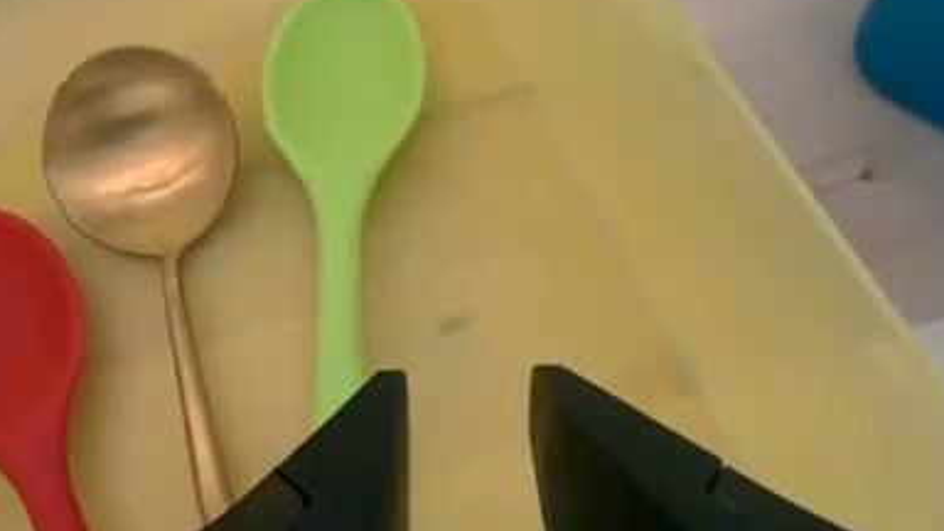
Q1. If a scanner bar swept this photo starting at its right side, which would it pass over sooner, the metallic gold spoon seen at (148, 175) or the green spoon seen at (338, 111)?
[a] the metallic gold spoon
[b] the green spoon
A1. [b] the green spoon

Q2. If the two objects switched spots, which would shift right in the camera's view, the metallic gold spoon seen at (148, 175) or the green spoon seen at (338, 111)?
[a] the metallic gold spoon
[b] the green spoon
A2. [a] the metallic gold spoon

